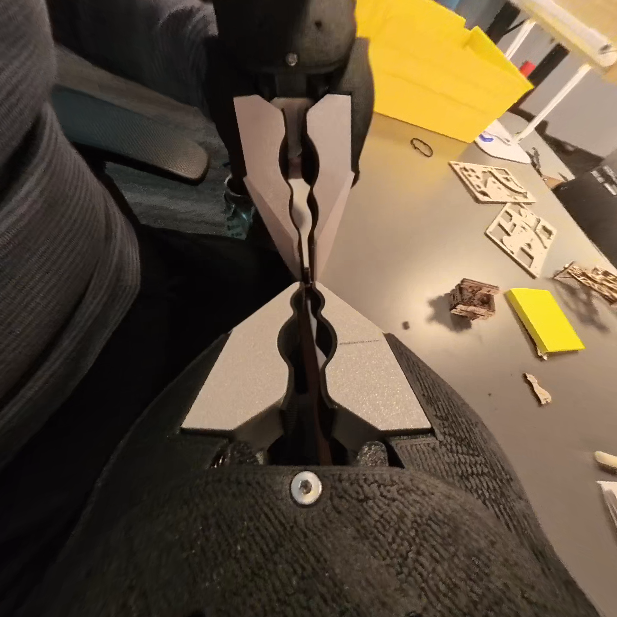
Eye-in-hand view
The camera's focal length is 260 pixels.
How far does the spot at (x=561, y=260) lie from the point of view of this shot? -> Approximately 0.399 metres
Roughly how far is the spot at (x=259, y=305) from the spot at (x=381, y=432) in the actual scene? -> Approximately 0.230 metres
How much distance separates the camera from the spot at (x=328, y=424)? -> Approximately 0.077 metres
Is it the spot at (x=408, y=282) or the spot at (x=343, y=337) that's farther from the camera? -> The spot at (x=408, y=282)
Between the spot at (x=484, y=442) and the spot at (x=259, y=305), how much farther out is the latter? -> Approximately 0.218 metres
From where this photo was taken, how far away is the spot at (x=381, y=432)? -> Approximately 0.064 metres
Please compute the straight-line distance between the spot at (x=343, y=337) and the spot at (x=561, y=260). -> Approximately 0.493 metres
